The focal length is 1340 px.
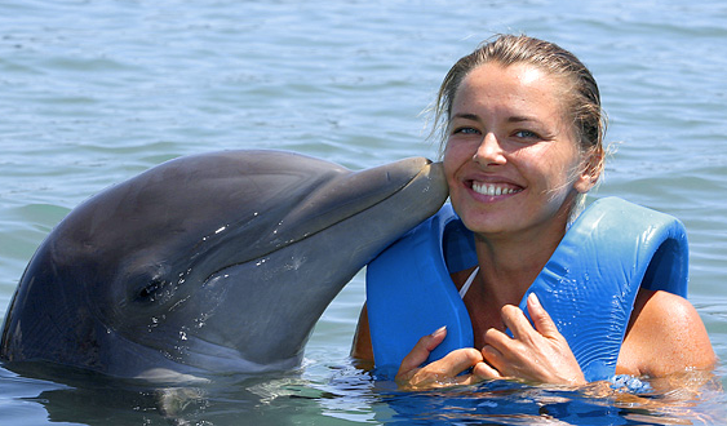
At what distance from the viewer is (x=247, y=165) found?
18.0 feet

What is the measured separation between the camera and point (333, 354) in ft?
23.4

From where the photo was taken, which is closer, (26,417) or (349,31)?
(26,417)

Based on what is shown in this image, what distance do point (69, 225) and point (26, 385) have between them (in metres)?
0.70

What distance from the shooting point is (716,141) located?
12.5m

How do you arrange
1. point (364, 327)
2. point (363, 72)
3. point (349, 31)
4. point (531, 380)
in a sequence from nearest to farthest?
point (531, 380) → point (364, 327) → point (363, 72) → point (349, 31)

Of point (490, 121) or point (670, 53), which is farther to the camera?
point (670, 53)

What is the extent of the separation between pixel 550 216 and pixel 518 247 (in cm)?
21

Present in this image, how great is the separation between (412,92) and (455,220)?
345 inches

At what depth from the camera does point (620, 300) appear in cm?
548

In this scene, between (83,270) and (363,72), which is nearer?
(83,270)

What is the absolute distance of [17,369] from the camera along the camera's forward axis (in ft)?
18.9

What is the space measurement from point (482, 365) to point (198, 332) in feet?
3.88

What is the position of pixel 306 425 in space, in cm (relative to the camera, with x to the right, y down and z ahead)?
(-23, 86, 545)

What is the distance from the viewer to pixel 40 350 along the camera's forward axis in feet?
18.7

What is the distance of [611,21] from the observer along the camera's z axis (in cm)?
1969

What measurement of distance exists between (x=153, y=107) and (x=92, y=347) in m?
8.41

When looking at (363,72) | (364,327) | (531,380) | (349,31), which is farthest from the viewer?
(349,31)

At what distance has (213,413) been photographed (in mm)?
5416

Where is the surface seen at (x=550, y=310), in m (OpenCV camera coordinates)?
(0.77, 0.40, 5.51)

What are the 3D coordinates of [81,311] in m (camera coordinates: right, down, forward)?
(-1.15, 0.41, 5.53)

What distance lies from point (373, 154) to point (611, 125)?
111 inches

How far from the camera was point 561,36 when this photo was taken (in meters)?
18.1
